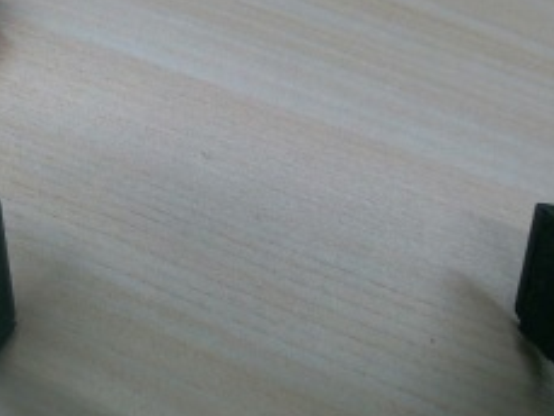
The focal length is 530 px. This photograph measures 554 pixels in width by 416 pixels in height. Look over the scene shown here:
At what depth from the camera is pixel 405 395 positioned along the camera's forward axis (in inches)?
3.91

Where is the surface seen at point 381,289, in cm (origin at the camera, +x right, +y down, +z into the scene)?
(2.0, 1.6, 10.7)

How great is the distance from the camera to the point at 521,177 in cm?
12.2

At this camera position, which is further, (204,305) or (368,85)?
(368,85)

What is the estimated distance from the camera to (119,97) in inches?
4.59

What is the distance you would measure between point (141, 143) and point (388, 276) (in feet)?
0.193

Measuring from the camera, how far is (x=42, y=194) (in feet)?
0.343

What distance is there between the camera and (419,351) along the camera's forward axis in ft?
0.338

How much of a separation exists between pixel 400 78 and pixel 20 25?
0.094 meters

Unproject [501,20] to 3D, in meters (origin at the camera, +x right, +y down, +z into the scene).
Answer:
(0.058, -0.049, 0.141)

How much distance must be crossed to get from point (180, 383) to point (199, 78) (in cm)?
6.8

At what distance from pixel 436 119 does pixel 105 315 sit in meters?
0.085

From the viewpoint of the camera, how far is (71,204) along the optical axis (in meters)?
0.105

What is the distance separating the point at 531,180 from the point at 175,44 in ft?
0.286

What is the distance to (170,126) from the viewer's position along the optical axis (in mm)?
115

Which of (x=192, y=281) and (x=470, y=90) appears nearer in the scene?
(x=192, y=281)

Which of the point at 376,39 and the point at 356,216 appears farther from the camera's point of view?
the point at 376,39

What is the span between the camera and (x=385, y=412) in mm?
97

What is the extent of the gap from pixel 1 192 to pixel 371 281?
0.255ft

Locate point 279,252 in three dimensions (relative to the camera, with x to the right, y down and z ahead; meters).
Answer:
(0.000, 0.009, 0.107)

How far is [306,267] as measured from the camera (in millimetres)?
107
